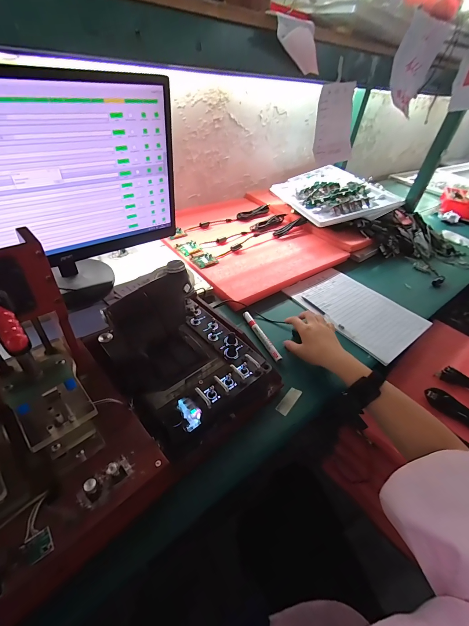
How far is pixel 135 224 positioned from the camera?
2.032ft

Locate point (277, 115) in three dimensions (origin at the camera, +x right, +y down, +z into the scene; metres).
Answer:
(0.148, -0.676, 0.966)

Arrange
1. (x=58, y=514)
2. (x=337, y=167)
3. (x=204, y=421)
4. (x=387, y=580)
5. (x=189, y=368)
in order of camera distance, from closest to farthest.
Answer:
(x=58, y=514) < (x=204, y=421) < (x=189, y=368) < (x=387, y=580) < (x=337, y=167)

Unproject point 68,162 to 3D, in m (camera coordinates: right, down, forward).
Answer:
(-0.283, -0.257, 0.481)

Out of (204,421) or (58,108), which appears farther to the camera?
(58,108)

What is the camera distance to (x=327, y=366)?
19.04 inches

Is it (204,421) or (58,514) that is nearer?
(58,514)

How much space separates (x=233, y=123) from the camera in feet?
2.907

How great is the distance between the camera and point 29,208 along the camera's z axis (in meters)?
0.482

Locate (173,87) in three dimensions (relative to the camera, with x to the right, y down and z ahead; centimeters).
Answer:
(-16.0, -58.3, 73.0)

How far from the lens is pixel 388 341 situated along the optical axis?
23.66 inches

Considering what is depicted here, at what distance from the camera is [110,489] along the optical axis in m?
0.295

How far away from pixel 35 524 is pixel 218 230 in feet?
2.468

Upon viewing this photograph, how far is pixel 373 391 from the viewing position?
42.7 cm

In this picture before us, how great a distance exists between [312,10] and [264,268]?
48.0 centimetres

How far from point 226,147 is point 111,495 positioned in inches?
37.93

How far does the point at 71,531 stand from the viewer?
267 mm

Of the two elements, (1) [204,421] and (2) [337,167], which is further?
(2) [337,167]

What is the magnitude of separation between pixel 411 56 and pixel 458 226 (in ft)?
2.658

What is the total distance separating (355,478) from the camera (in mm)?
562

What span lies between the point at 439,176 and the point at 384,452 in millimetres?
1984

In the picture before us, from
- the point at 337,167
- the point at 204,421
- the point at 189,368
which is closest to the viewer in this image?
the point at 204,421

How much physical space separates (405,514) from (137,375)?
1.157 ft
